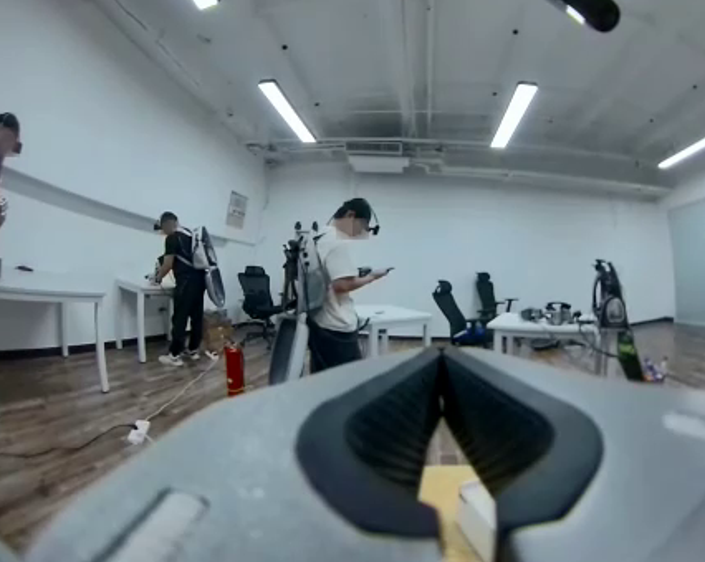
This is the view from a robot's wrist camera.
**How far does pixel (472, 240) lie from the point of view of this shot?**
Approx. 332.4 cm.

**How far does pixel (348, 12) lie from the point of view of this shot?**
Approx. 145.6 cm.

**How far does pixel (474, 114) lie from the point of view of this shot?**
Approx. 263.0 cm.

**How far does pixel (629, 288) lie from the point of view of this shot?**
Approx. 256.8 cm.

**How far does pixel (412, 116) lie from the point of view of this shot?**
Approx. 262.9 cm.

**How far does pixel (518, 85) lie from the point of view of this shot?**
Approx. 131.3 cm.

